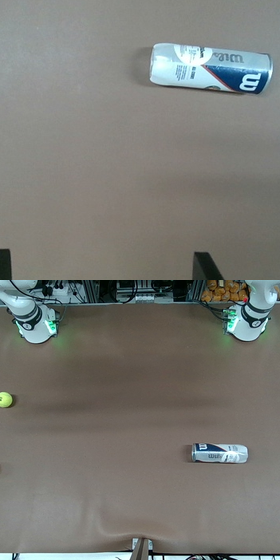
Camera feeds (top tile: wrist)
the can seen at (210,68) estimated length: 21.6 centimeters.
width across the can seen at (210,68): 7.4 centimeters.
